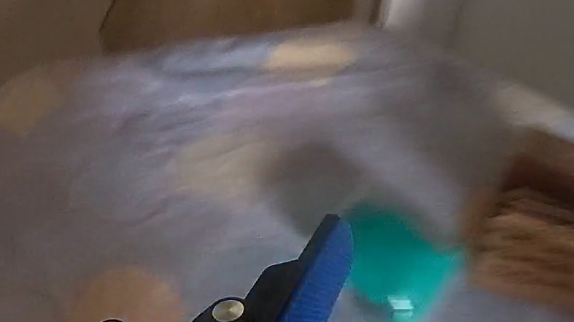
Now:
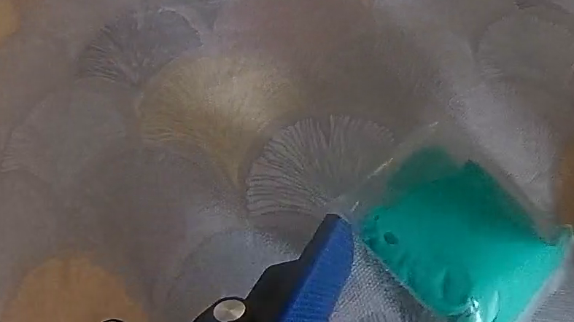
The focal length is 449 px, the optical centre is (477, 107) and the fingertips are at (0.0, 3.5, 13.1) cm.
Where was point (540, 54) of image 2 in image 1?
[455, 127]
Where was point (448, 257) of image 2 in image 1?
[392, 280]
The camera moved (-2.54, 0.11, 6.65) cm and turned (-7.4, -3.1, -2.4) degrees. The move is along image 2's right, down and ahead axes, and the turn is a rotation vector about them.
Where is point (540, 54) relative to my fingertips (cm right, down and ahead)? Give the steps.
Same point in image 1: (455, 127)
Lens distortion: small
With the camera's turn undone = (455, 127) rotated by (7.4, 3.1, 2.4) degrees = (480, 68)
Shift in x = 480 - 540 = -60 px
Pixels from centre = 480 - 477 = 3 px
Depth = (focal length · move right - pixels from centre · move ahead) / shift = (449 · (-2.54) - 3 · 6.65) / (-60) = (-1140.46 - 19.95) / (-60) = -1160.41 / (-60) = 19.3 cm
Right of the camera = (x - centre x) · depth / focal length = (540 - 477) · 19.3 / 449 = 2.7 cm
Down from the camera = (y - centre y) · depth / focal length = (54 - 107) · 19.3 / 449 = -2.3 cm
Offset = (right, down, depth) - fingertips = (2.7, -2.3, 19.3) - (0.0, 3.5, 13.1) = (2.7, -5.8, 6.2) cm
Is that point where the fingertips would close? no
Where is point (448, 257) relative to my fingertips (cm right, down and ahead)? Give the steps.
Same point in image 1: (392, 280)
Lens distortion: too large to triangulate
Depth by eye ≈ 11.5 cm
Right of the camera ≈ -0.8 cm
Down from the camera ≈ 4.0 cm
Offset = (right, down, depth) - fingertips = (-0.8, 4.0, 11.5) - (0.0, 3.5, 13.1) = (-0.8, 0.5, -1.6) cm
Is that point where the fingertips would close? yes
